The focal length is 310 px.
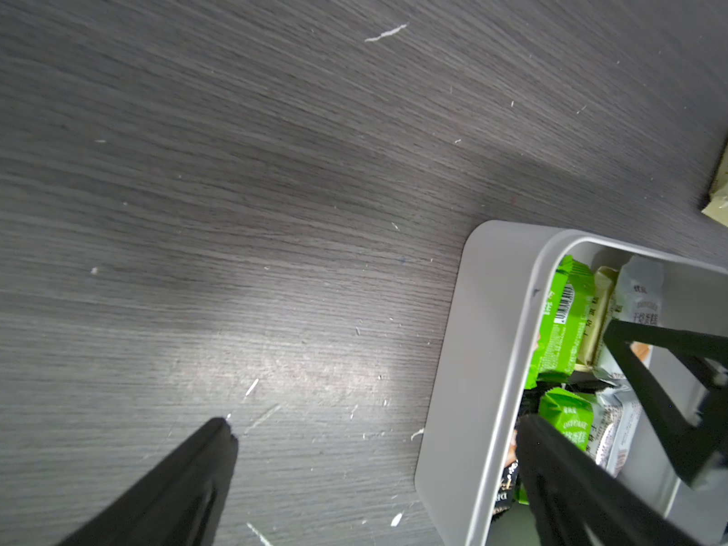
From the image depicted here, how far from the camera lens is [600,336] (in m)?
0.209

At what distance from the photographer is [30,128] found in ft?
0.347

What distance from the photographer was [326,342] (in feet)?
0.534

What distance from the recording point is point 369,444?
0.611 ft

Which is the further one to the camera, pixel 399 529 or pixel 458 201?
pixel 399 529

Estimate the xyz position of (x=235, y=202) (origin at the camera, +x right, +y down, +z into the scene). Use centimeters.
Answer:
(-5.6, -2.9, 13.3)

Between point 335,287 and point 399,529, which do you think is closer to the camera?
point 335,287

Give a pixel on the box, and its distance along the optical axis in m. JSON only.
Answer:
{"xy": [483, 341], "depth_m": 0.161}

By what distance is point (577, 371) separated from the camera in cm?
22.5

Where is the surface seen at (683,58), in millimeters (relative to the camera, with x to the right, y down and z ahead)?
(238, -150, 223)

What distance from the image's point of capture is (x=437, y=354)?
0.632 feet

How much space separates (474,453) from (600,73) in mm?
233

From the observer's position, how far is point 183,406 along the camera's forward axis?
14.3 centimetres

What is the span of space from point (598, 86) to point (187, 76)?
240 millimetres

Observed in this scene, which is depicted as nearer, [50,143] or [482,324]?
[50,143]

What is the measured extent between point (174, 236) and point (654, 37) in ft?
1.064

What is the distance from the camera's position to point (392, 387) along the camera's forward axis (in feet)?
0.604

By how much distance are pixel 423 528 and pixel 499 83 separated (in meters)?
0.275
